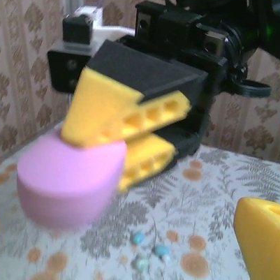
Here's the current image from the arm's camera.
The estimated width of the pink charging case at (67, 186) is 4.1 cm.
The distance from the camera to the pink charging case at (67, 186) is 10.3 cm.
